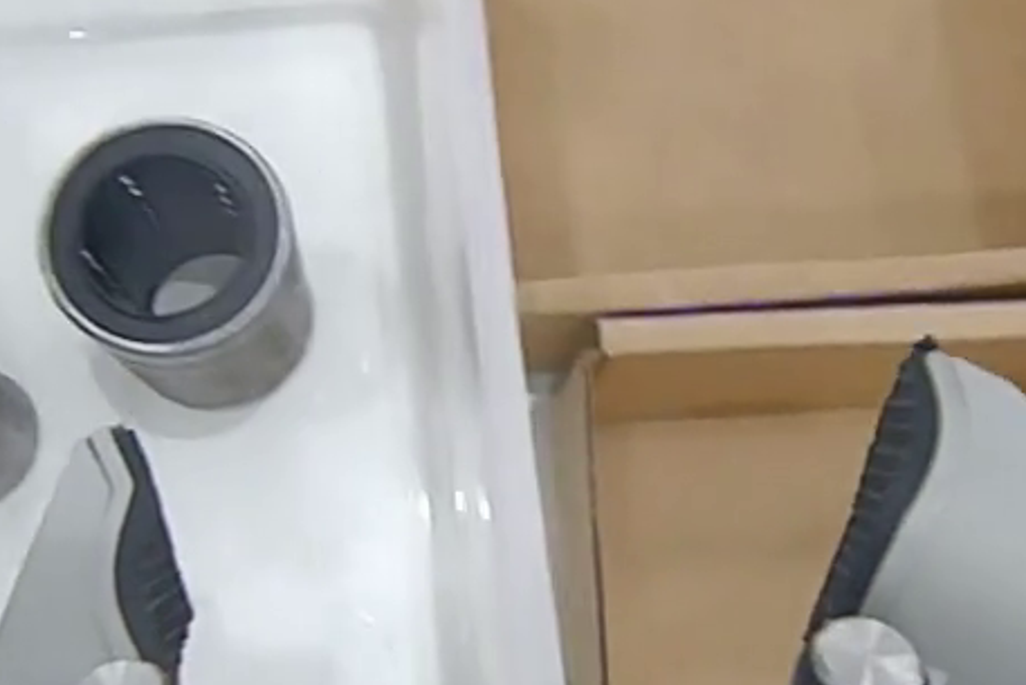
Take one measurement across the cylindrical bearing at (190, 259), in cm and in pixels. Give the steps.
True size ≈ 5.0 cm
Edges: (103, 347), (274, 175)
Apparent size = √((274 - 103)² + (347 - 175)²) = 243 px
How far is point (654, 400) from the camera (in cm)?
27.5
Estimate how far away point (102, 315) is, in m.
0.22
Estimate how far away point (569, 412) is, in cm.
25.9
